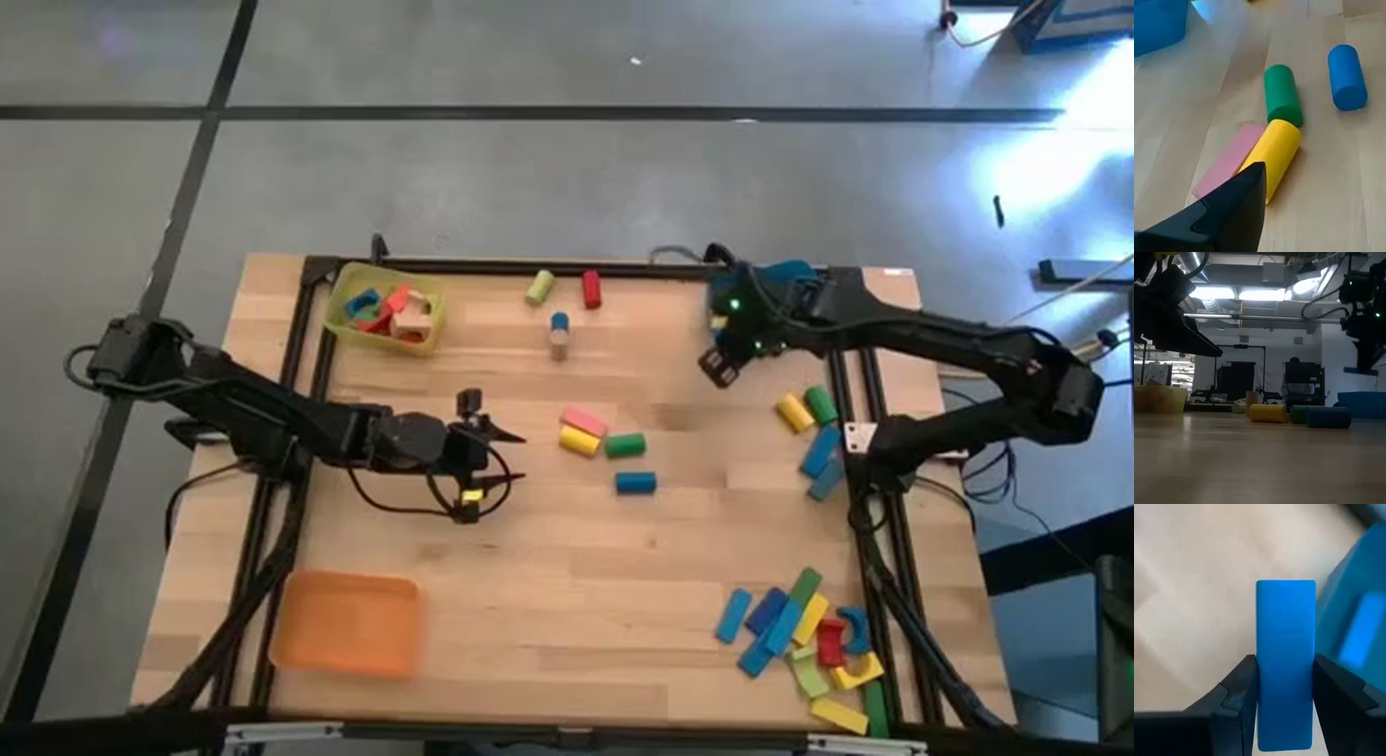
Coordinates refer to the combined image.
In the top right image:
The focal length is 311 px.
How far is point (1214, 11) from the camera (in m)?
0.491
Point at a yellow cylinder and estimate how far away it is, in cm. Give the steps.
Position in the image: (1276, 153)
Opposite edges: (1254, 147), (1287, 169)
Size in pixels = √((1287 − 1254)² + (169 − 147)²) = 40 px
Actual size ≈ 3.0 cm
Depth = focal length × actual size / size in pixels = 311 × 3.0 / 40 = 23.3 cm
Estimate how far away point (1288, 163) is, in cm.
24.2
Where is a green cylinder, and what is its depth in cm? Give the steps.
Position in the image: (1282, 94)
Opposite edges: (1265, 98), (1298, 94)
Size in pixels = √((1298 − 1265)² + (98 − 94)²) = 33 px
Actual size ≈ 2.9 cm
Depth = focal length × actual size / size in pixels = 311 × 2.9 / 33 = 27.3 cm
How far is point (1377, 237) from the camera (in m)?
0.197
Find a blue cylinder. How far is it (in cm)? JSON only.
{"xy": [1347, 75], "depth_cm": 26.2}
